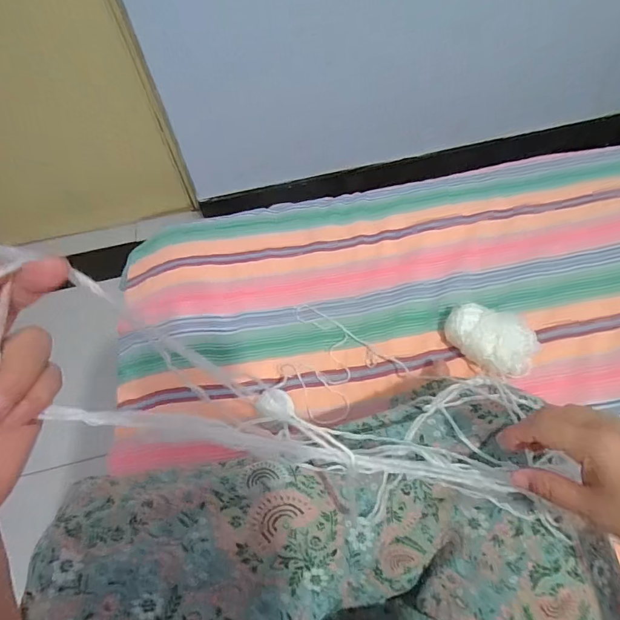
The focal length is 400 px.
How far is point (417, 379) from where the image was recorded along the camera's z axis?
23.07 inches

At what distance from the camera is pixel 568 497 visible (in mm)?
275

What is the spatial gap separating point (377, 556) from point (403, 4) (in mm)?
1573

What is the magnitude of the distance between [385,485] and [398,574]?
9.0 centimetres

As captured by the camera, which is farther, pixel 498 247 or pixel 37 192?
pixel 37 192

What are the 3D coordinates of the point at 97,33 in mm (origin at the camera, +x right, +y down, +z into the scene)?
(-678, -883, 1291)

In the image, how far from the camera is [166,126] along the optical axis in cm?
120.4

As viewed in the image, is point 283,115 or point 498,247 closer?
point 498,247

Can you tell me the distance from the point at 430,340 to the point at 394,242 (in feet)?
0.64

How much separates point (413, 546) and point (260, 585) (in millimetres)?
150

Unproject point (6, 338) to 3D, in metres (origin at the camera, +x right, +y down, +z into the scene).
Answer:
(-0.143, 0.013, 0.190)

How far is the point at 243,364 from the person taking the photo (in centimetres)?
63.1

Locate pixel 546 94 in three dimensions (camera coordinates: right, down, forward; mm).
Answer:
(821, -750, 1404)

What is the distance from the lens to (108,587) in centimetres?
34.9

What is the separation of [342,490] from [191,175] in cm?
116.1

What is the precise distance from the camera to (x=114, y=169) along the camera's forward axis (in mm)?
1502

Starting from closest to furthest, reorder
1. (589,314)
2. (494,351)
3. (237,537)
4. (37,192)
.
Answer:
(237,537) < (494,351) < (589,314) < (37,192)

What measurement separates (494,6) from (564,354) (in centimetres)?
132.3

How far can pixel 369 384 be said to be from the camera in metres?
0.59

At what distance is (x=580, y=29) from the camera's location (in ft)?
4.32

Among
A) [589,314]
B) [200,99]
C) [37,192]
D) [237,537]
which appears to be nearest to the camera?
[237,537]

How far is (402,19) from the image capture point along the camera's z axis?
133.3cm

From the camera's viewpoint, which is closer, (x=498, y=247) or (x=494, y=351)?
(x=494, y=351)
